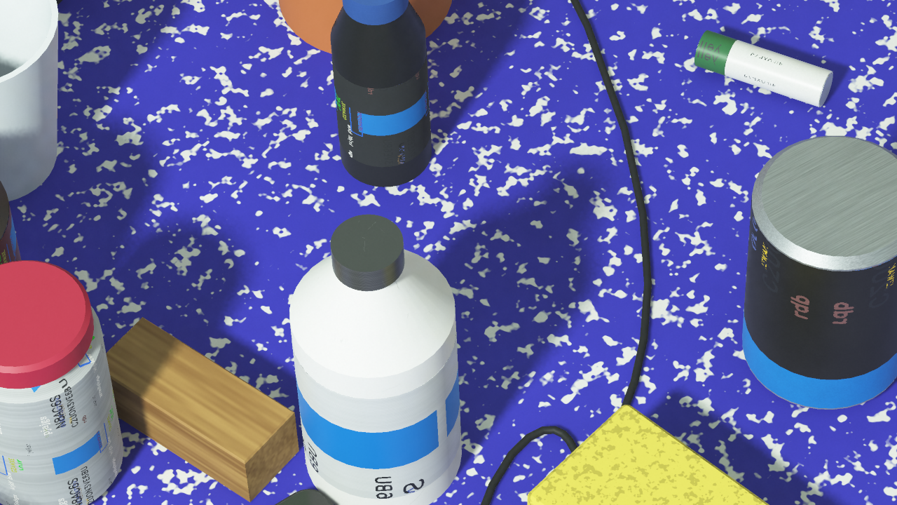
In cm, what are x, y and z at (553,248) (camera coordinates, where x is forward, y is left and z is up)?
(153.9, -4.9, 0.2)

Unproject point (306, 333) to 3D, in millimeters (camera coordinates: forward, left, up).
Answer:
(1375, 59, -34)

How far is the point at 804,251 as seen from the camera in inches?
54.92

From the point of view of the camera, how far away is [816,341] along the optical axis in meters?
1.43

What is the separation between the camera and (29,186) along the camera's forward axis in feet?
5.13

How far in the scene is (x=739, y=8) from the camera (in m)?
1.63

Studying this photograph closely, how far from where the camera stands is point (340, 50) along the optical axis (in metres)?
1.50

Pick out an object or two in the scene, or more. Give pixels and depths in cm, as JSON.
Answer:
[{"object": "battery", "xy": [763, 68], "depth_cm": 158.1}, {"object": "block", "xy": [200, 409], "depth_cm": 144.9}]

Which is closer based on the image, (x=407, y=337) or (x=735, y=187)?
(x=407, y=337)

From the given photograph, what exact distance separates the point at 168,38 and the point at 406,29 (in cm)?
17.7

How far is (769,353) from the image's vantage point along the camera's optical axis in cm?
146.0

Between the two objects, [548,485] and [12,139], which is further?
[12,139]

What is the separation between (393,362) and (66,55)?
33.6 cm

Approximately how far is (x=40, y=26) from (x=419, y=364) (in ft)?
0.95

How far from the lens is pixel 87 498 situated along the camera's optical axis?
144.8 centimetres

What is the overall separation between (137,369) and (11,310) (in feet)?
0.31

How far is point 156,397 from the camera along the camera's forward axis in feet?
4.77
